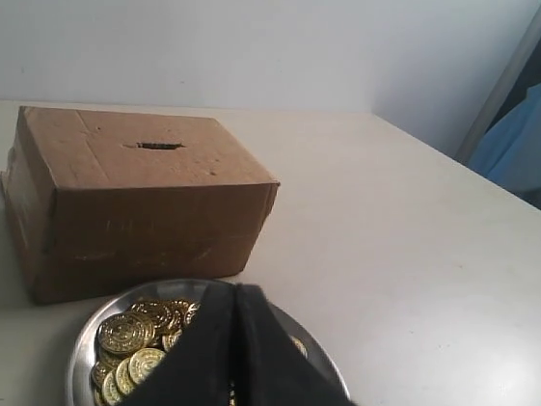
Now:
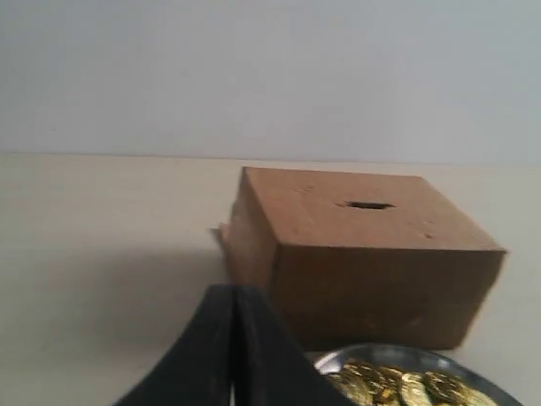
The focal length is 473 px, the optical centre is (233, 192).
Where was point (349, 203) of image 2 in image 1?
[140, 144]
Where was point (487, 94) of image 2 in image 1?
[278, 42]
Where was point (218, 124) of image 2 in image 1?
[0, 59]
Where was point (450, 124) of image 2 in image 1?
[248, 70]
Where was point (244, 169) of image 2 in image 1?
[22, 109]
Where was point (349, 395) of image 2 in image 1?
[134, 333]
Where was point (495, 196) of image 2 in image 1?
[284, 137]
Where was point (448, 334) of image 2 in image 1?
[233, 262]
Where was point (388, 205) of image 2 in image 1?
[178, 146]
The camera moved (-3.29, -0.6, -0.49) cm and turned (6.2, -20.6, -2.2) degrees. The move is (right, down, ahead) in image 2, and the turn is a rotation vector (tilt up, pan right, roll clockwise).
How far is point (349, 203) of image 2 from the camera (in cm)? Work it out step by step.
Match in image 1: (140, 144)
Lens distortion: small
Corrected for the turn = (140, 144) rotated by (-6.2, 20.6, 2.2) degrees = (313, 196)
Parallax in x = 313 - 349 = -36 px
Pixels from centre = 313 - 233 = 80 px
Depth = (focal length * move right - pixels from centre * move ahead) / parallax = (473 * (-3.29) - 80 * (-0.49)) / (-36) = (-1556.17 - (-39.2)) / (-36) = -1516.97 / (-36) = 42.1 cm
